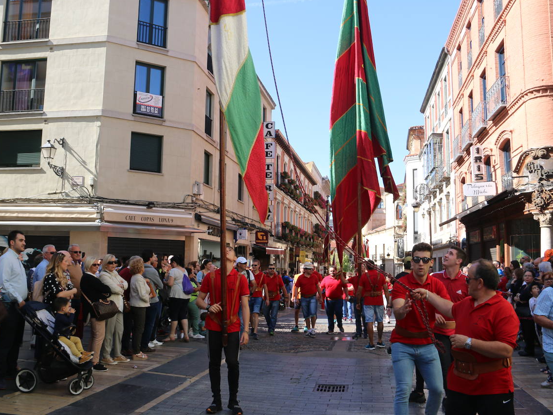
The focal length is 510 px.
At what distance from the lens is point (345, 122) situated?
6.79 m

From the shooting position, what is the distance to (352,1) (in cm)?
704

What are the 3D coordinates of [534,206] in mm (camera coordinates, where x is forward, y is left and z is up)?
(15934, -7923, 20)

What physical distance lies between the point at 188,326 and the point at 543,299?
8.81m

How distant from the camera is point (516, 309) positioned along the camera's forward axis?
10.2 m

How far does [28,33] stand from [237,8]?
17311mm

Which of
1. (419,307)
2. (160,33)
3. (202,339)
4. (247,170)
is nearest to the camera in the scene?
(419,307)

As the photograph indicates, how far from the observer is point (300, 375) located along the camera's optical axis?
798 cm

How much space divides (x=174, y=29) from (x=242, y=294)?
1699cm

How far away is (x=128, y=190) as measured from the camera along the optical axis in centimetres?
1886

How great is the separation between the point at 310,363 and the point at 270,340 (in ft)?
10.3

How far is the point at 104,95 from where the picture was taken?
18.7 m

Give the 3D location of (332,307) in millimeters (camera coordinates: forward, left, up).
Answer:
(13447, -1465, -2626)

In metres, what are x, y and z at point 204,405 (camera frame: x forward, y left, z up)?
(6.02, 0.86, -2.37)

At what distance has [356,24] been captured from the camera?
6.90 meters

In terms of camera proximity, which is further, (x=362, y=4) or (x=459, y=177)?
(x=459, y=177)

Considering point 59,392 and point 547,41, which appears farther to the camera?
point 547,41

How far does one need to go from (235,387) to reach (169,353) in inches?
165

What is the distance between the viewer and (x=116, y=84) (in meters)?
19.0

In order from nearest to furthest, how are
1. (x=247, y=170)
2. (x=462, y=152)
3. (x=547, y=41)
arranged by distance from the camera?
1. (x=247, y=170)
2. (x=547, y=41)
3. (x=462, y=152)

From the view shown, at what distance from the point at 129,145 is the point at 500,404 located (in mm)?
17460

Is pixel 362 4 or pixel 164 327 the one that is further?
pixel 164 327

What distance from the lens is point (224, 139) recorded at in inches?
235
